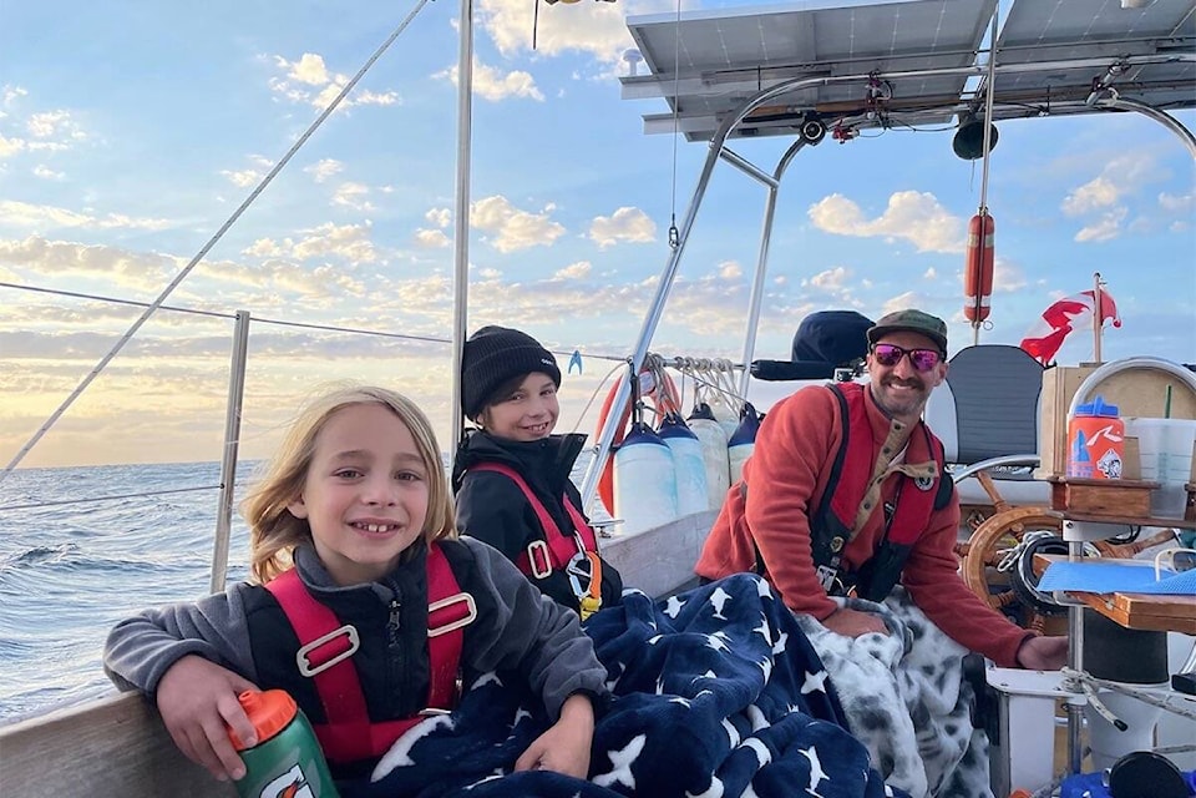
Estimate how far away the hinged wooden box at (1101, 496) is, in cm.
172.8
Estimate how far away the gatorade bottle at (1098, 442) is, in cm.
173.2
